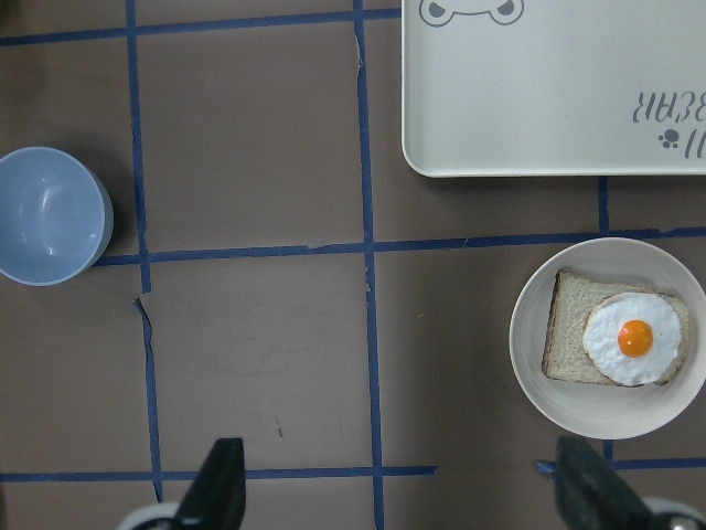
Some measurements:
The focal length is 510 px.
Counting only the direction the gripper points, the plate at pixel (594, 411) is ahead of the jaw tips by 13.7 inches.
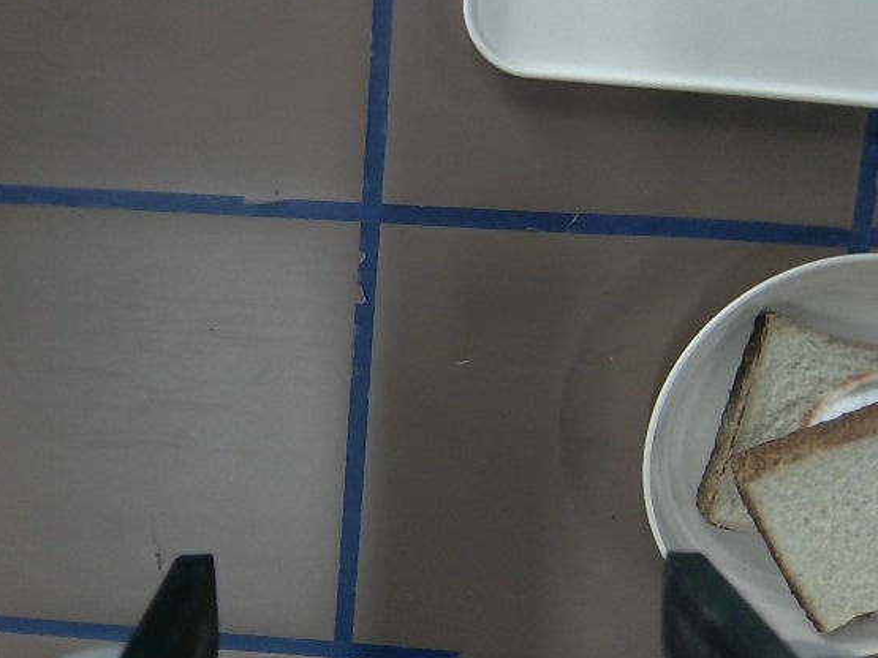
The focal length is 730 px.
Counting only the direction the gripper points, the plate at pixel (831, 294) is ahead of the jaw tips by 6.8 inches.
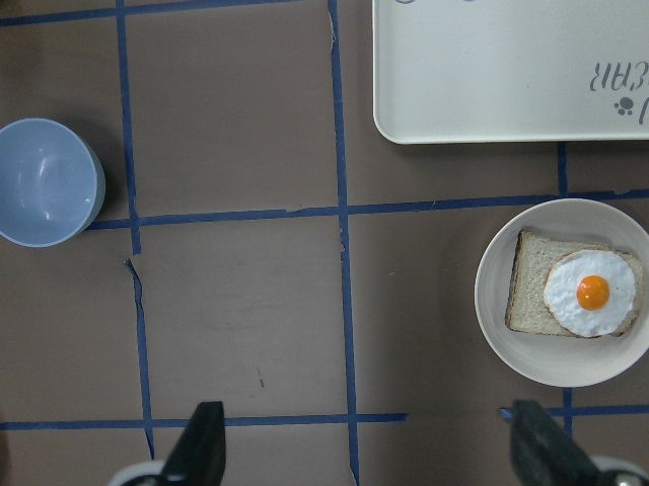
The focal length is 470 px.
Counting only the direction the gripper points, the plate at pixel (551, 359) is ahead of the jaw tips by 13.5 inches.
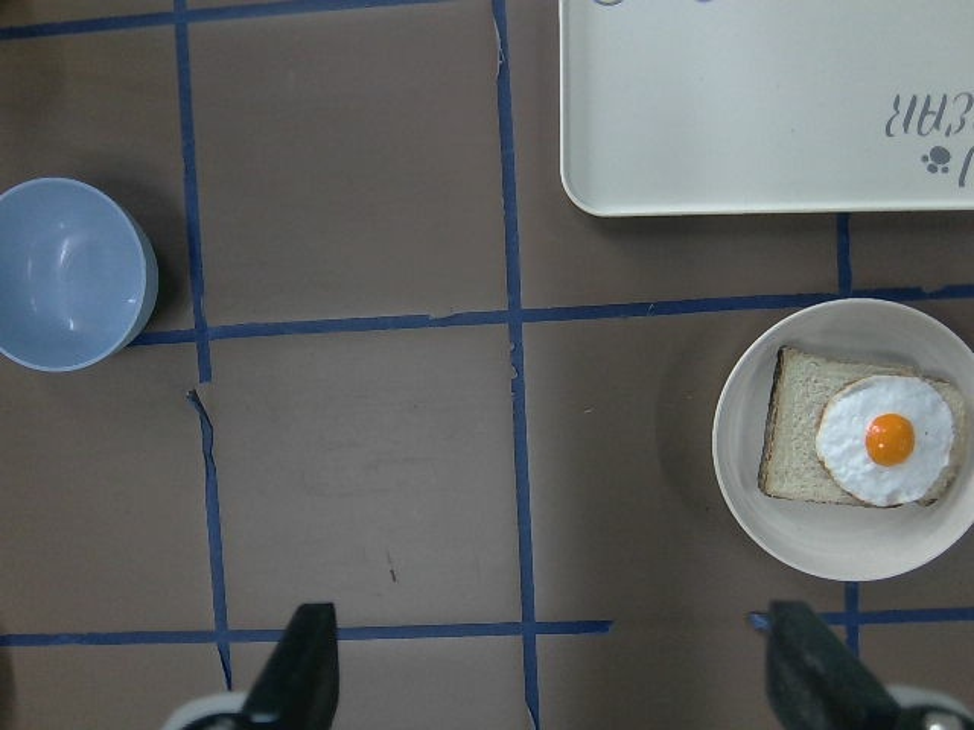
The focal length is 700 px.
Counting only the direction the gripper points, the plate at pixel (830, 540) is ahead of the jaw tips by 13.5 inches.
